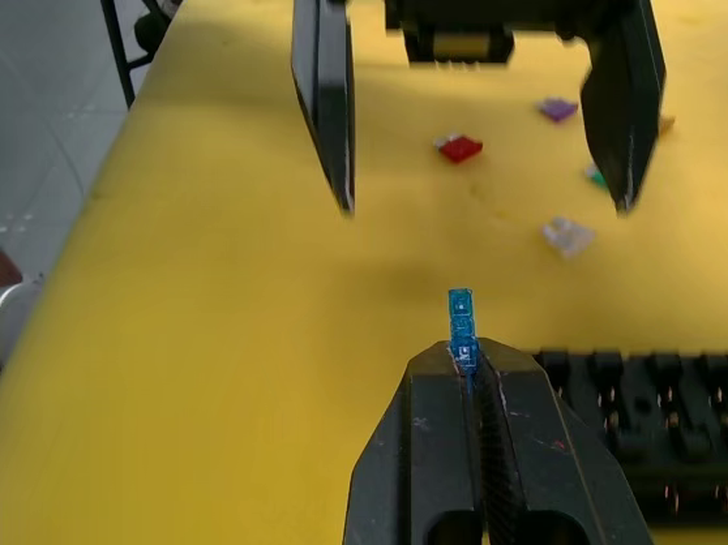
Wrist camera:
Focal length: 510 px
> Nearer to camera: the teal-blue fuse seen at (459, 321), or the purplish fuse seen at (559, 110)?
The teal-blue fuse
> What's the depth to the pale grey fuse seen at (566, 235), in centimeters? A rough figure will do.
About 21 centimeters
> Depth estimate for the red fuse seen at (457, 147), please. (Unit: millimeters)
About 235 millimeters
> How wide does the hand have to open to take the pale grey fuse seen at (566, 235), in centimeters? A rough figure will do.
About 2 centimeters
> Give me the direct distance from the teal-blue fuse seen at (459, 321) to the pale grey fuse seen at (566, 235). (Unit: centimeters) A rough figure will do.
About 12 centimeters
